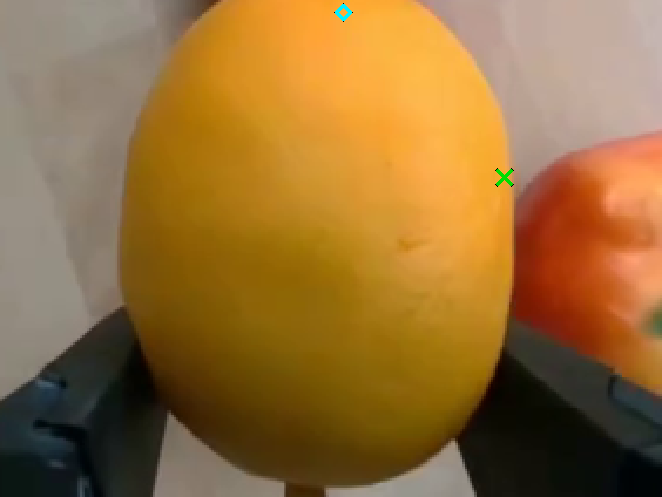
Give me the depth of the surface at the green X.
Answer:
approx. 0.081 metres
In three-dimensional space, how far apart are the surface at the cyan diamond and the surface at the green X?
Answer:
approx. 0.029 metres
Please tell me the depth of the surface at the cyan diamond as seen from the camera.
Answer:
approx. 0.076 metres
